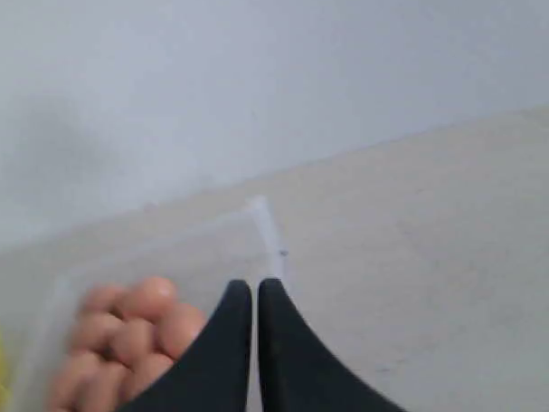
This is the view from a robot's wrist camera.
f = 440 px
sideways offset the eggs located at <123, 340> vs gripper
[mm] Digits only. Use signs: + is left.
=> 114
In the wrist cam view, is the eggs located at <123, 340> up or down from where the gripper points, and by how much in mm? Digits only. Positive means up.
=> -186
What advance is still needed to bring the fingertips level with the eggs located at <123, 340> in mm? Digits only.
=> 220
